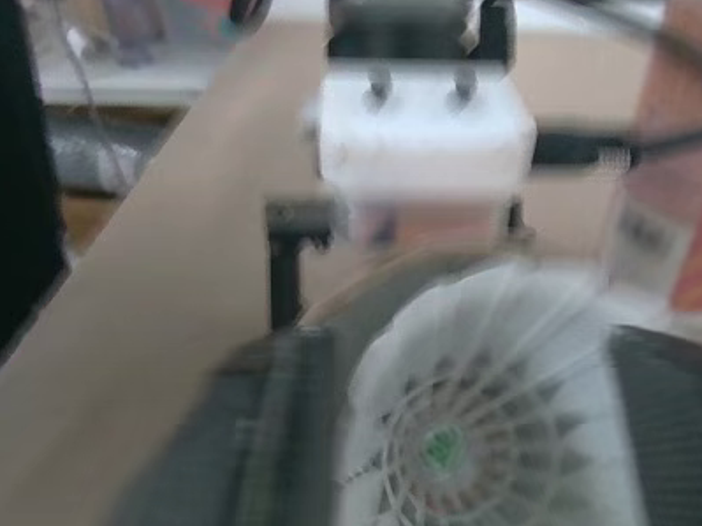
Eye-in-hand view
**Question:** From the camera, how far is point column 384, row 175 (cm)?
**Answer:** 15.9

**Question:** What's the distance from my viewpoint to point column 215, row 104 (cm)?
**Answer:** 47.8

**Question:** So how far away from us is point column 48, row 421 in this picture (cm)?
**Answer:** 25.6

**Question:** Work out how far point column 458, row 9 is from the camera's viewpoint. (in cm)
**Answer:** 21.7

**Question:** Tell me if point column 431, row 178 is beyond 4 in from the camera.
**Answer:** Yes.

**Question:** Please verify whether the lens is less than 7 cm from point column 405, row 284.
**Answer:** No.

